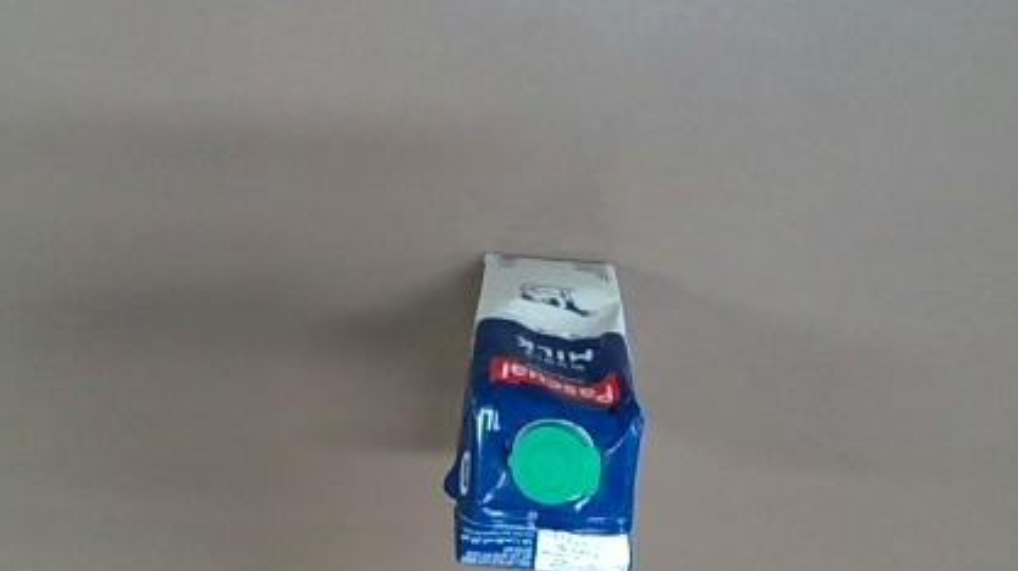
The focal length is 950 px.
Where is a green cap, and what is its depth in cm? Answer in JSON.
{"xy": [552, 459], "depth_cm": 36.4}
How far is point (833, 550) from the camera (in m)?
0.596
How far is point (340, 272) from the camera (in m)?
0.557
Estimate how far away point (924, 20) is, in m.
0.505
